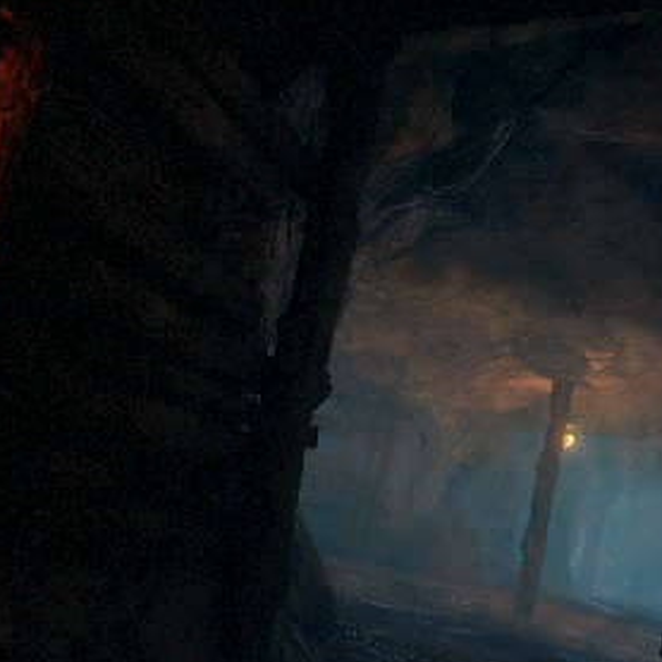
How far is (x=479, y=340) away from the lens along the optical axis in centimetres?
1473

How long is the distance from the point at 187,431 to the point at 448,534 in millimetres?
18283

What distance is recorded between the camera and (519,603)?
593 inches

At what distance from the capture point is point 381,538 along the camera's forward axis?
814 inches

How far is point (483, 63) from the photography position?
684cm

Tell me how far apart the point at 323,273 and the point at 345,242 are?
0.24m

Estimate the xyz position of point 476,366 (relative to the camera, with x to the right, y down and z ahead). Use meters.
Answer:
(2.93, 0.81, 16.30)

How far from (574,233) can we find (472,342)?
19.0 ft

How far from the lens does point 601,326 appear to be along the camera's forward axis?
11751mm

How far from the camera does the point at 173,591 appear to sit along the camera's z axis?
13.2 feet

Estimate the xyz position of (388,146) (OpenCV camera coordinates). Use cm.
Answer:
(44, -152, 670)

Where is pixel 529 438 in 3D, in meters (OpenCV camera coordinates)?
(5.88, 3.37, 23.87)

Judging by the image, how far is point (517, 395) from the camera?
19.1 m

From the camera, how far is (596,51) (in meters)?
6.24

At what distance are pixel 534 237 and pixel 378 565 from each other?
11.3 meters

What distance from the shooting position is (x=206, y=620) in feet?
13.7

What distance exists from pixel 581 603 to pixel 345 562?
837cm

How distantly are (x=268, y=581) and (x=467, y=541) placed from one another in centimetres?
1743
